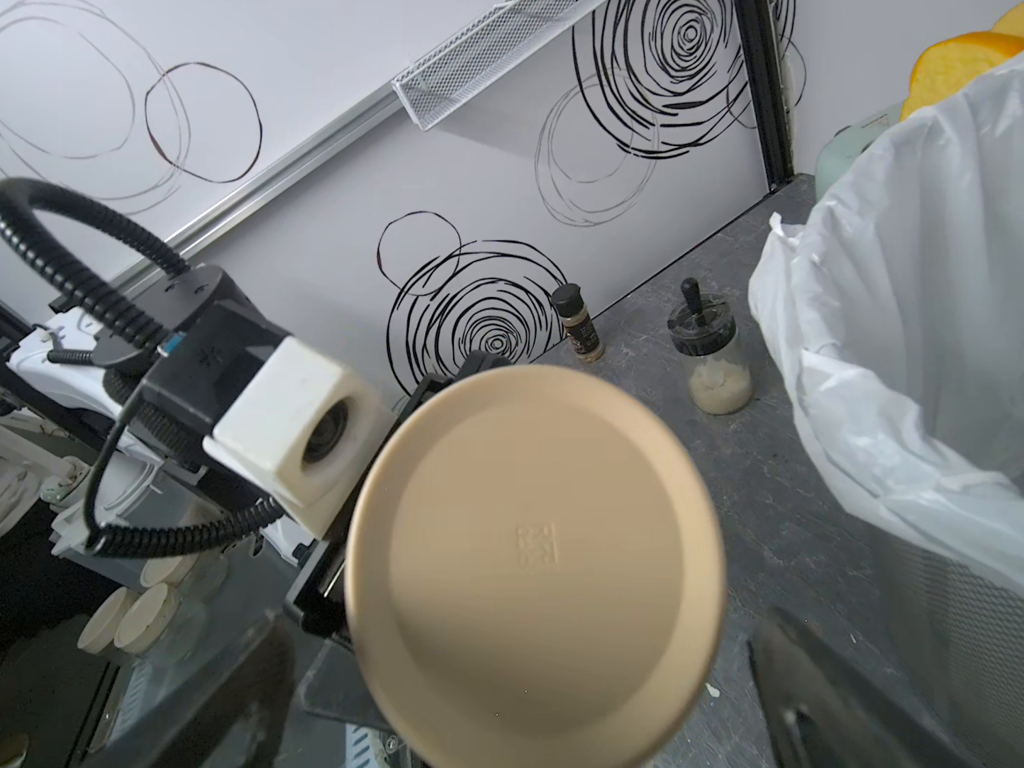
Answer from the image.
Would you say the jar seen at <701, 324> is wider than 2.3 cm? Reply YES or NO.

YES

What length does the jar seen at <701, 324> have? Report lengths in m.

0.148 m

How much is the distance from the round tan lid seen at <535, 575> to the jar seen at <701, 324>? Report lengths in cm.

40.8 cm

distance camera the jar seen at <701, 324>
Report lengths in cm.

46.1 cm

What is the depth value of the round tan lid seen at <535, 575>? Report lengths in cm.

9.8 cm

